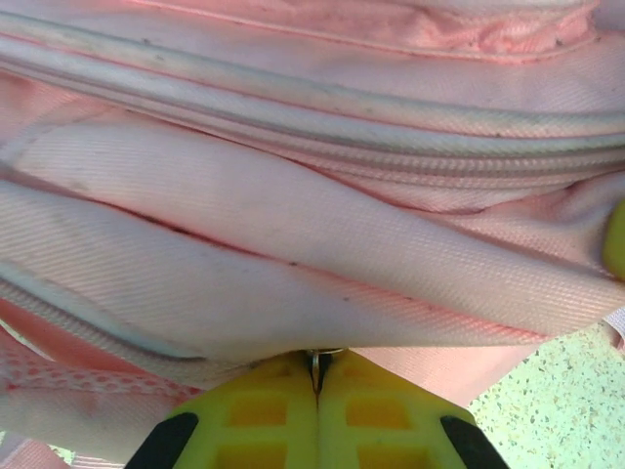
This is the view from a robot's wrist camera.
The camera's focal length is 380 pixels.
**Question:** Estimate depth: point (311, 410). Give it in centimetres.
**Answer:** Roughly 6cm.

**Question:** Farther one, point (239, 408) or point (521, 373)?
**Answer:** Point (521, 373).

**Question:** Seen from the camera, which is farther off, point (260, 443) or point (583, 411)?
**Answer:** Point (583, 411).

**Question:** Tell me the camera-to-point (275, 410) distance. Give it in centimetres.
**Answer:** Roughly 7cm.

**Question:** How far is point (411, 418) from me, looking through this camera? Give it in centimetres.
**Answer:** Roughly 6cm.

